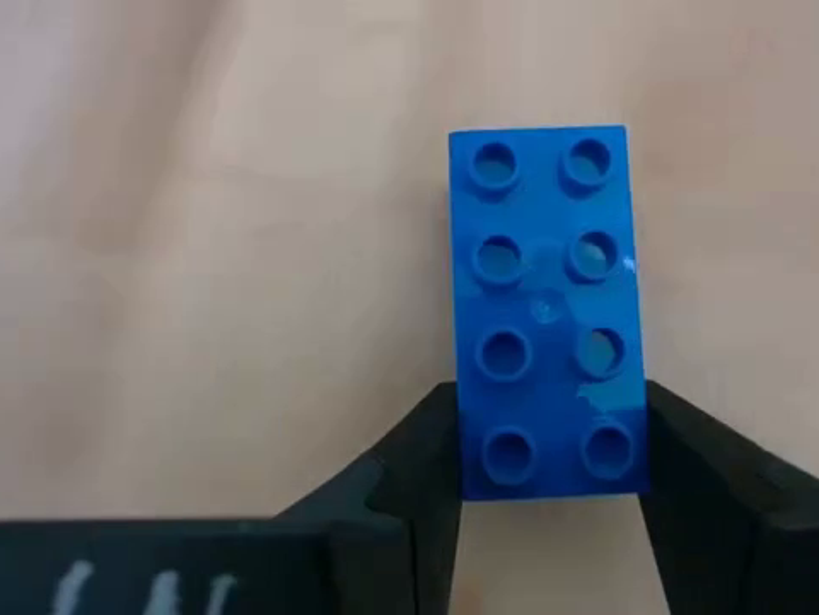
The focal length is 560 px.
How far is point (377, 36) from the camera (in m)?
0.13
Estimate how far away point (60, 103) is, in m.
0.11
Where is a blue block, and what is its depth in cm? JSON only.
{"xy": [545, 284], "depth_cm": 9.5}
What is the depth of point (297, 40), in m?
0.12
